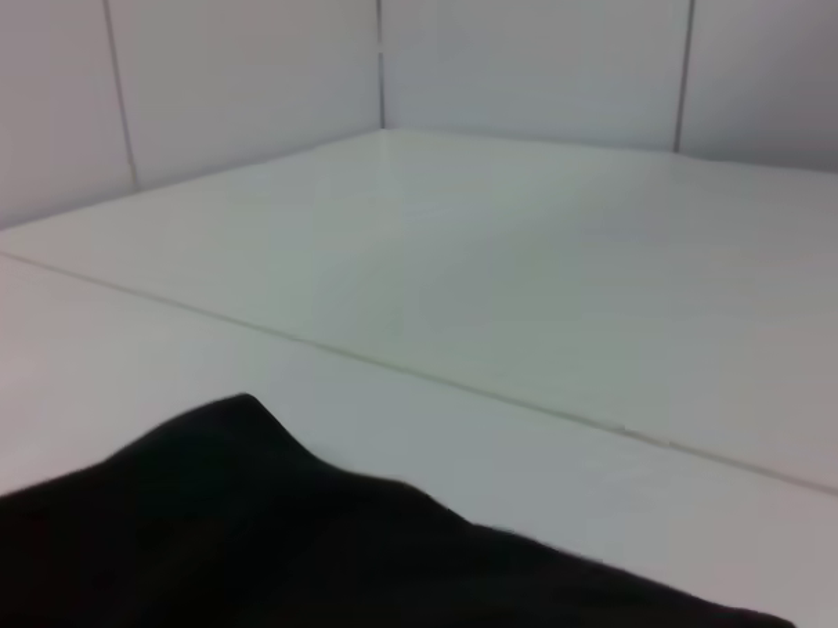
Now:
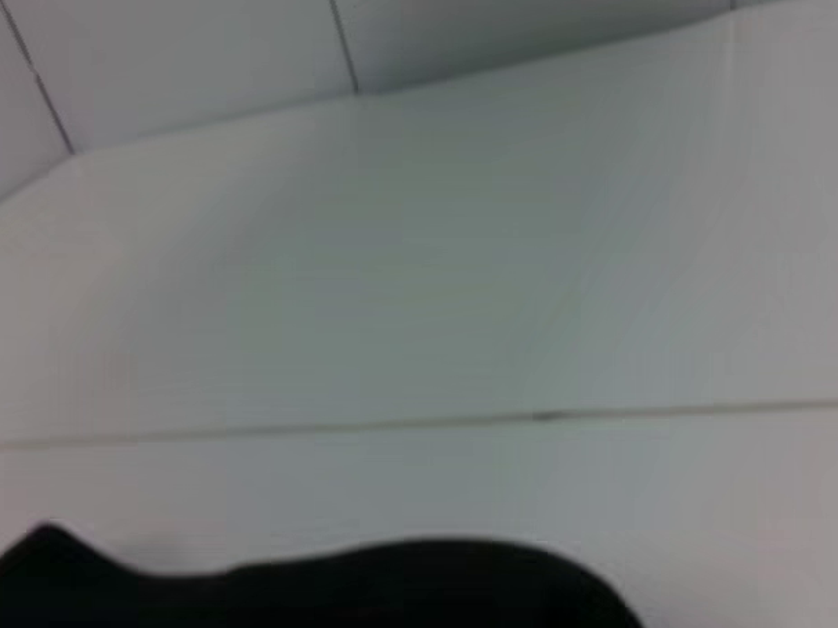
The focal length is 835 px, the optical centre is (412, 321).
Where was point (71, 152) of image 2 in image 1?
[382, 125]
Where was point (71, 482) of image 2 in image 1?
[368, 399]
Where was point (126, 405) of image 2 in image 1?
[423, 353]
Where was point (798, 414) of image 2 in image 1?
out of view
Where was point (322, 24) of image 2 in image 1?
[667, 78]
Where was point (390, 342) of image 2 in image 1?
[703, 386]
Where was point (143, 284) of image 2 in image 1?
[442, 256]
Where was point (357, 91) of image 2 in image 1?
[677, 151]
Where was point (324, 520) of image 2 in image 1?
[625, 523]
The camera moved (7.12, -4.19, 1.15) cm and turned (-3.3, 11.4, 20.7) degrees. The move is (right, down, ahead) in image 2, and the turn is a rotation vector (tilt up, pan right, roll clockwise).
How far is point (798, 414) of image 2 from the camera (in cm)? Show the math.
In image 1: out of view, so can't triangulate
Depth ≈ 30.6 cm
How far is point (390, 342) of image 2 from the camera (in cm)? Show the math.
In image 1: (703, 386)
Lens distortion: small
With the camera's turn undone = (703, 386) rotated by (3.3, -11.4, -20.7) degrees = (525, 264)
Shift in x = 525 − 390 = 135 px
Pixels from centre = 525 − 412 = 113 px
Depth = (focal length × move right − pixels from centre × move ahead) / shift = (835 × 7.12 − 113 × 1.15) / 135 = (5945.2 − 129.95) / 135 = 5815.25 / 135 = 43.1 cm
